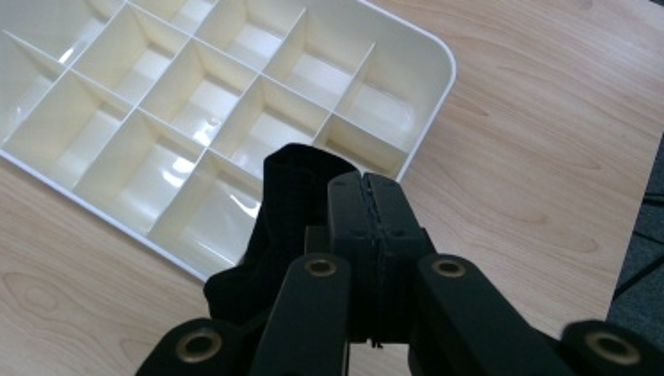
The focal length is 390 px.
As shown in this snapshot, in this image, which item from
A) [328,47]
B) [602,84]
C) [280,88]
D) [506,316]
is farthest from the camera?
[602,84]

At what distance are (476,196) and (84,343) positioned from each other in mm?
298

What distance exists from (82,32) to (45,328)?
0.761ft

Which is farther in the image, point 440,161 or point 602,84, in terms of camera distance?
point 602,84

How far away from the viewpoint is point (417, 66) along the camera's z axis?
0.272 meters

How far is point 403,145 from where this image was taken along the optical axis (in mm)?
302

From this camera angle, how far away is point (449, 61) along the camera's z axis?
0.241 meters

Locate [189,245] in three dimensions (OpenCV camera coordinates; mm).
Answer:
(-102, 41, 278)

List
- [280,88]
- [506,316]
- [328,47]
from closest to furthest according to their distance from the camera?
[506,316]
[280,88]
[328,47]

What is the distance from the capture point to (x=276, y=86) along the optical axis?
26.5 centimetres

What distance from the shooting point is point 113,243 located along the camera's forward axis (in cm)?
27.8

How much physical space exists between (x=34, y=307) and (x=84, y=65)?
172 millimetres

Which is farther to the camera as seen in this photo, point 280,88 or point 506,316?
point 280,88

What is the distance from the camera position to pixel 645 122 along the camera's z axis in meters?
0.322

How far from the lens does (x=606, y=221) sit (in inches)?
11.76

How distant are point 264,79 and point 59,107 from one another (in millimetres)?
147

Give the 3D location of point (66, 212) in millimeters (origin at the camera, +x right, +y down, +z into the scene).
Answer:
(-196, 18, 282)

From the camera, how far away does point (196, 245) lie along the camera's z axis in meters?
0.278

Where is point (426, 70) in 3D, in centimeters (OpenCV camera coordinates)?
(6.6, -8.2, 26.8)

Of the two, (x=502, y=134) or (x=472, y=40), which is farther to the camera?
(x=472, y=40)

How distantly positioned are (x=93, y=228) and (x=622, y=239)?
1.298 ft

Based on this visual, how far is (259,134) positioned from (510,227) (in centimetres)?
20.4

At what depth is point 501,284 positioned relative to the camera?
0.929ft
